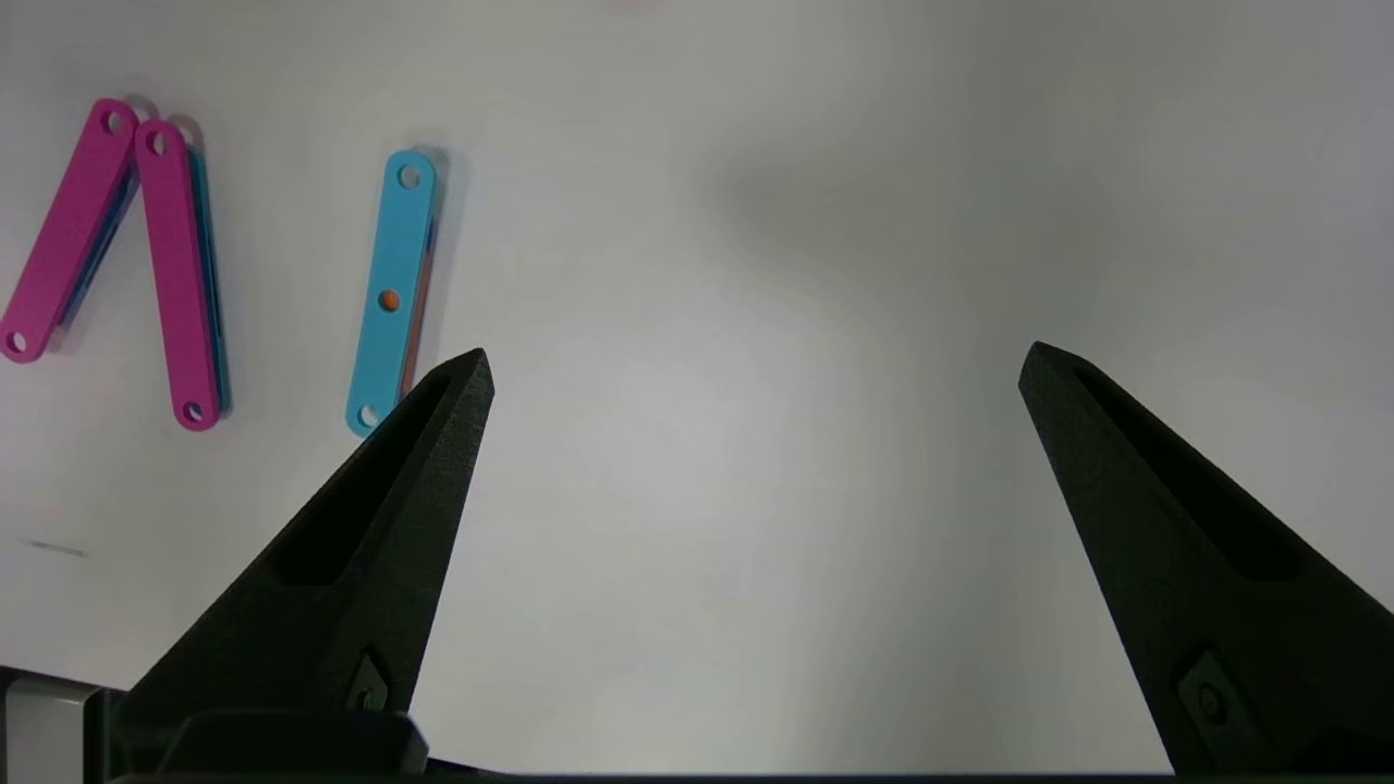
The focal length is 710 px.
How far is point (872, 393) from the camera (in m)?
0.282
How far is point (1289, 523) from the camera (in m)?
0.273
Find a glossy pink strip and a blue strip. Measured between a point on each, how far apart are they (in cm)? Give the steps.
Glossy pink strip: at (99, 161), depth ~ 28.7 cm
Blue strip: at (408, 203), depth ~ 27.6 cm
Offset in the image plane ~ 13.3 cm
Depth offset = 28.7 - 27.6 = 1.1 cm
Total distance = sqrt(offset in the image plane**2 + depth offset**2) = sqrt(13.3**2 + 1.1**2) = 13.3 cm
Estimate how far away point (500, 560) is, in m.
0.318
